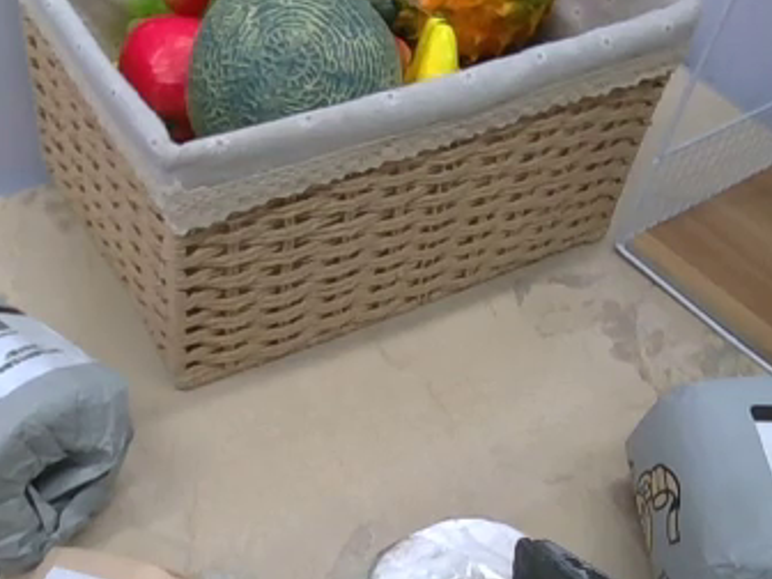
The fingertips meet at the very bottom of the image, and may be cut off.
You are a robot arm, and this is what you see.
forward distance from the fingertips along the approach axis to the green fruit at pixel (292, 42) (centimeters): 36
